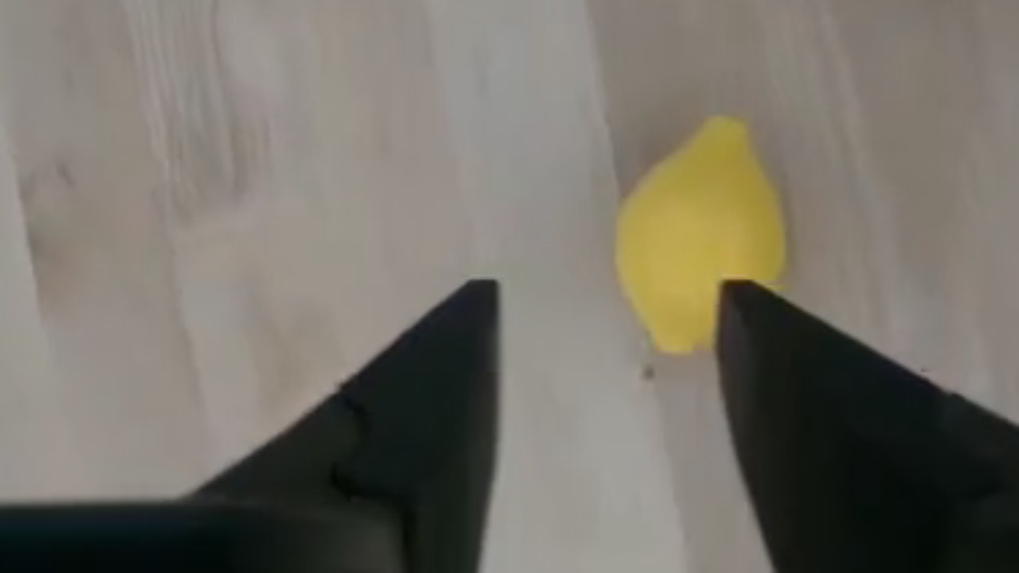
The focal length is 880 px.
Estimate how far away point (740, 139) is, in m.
0.228
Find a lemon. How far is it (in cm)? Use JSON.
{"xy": [696, 232], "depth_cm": 21.5}
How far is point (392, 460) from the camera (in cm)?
6.3
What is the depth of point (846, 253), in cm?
24.7
